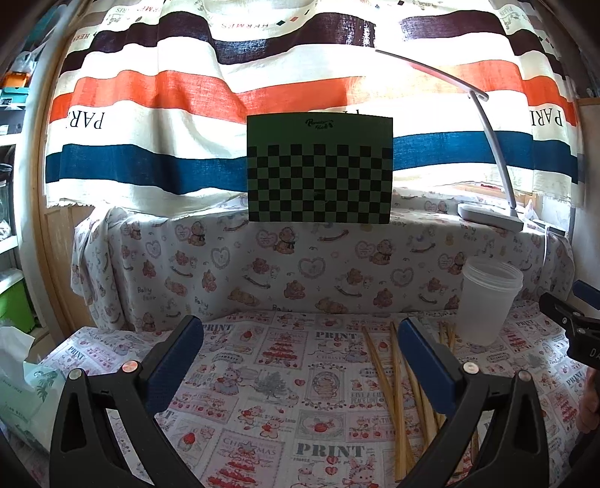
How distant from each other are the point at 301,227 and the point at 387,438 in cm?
25.9

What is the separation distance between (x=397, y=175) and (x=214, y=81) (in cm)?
34.6

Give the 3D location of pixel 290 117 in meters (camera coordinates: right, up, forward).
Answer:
(-0.010, 0.152, 0.233)

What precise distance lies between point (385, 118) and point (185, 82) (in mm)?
286

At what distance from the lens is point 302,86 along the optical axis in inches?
11.42

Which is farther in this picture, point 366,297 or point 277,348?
point 366,297

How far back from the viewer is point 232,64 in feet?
0.914

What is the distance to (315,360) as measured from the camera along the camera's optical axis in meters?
0.242

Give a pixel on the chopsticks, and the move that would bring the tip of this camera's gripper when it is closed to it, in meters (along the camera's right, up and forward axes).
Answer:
[398, 387], offset (0.101, -0.103, 0.058)

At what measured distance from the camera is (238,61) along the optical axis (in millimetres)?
278

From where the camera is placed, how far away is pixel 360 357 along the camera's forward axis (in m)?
0.242

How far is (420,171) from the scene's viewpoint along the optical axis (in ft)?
1.211

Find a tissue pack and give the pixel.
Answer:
(26,390)

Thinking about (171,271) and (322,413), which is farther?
(171,271)

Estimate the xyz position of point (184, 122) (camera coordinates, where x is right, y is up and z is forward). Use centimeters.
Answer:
(-16.4, 18.3, 26.4)

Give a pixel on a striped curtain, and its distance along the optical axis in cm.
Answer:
(187,112), 26.6 cm

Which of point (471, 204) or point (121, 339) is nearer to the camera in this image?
point (121, 339)

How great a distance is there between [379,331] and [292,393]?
0.506 ft

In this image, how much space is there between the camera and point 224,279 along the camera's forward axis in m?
0.321

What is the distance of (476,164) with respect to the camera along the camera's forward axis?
33.0 centimetres
